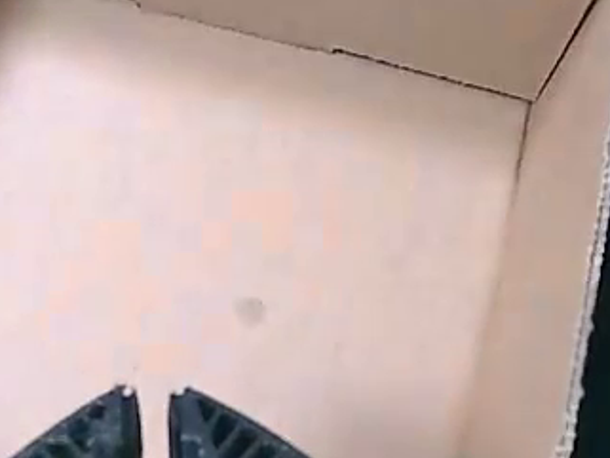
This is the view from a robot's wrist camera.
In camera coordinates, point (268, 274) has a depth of 22 cm.
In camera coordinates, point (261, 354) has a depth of 21 cm.
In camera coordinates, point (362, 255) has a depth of 22 cm.
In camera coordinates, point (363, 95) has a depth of 24 cm.
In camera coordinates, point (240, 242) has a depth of 22 cm.
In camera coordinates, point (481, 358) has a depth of 21 cm.
